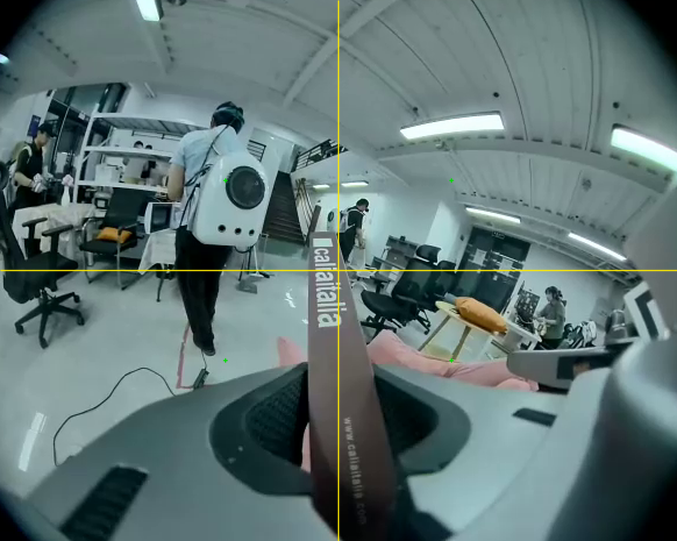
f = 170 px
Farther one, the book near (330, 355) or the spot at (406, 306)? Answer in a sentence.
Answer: Of the book near (330, 355) and the spot at (406, 306), the one with the larger depth is the spot at (406, 306).
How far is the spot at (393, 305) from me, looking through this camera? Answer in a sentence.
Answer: The camera's distance to the spot at (393, 305) comes out to 1.8 m.
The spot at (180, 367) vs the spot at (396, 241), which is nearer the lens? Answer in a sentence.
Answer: In the comparison between the spot at (180, 367) and the spot at (396, 241), the closer to the camera is the spot at (180, 367).
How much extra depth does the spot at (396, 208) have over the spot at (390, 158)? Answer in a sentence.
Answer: The spot at (396, 208) is more remote from the camera than the spot at (390, 158) by 1.3 m.
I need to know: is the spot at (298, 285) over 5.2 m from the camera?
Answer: No
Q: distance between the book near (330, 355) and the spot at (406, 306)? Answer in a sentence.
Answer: The straight-line distance between the book near (330, 355) and the spot at (406, 306) is 1.7 m.
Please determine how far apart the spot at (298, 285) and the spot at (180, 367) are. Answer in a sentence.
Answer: The distance separating the spot at (298, 285) and the spot at (180, 367) is roughly 2.0 m.
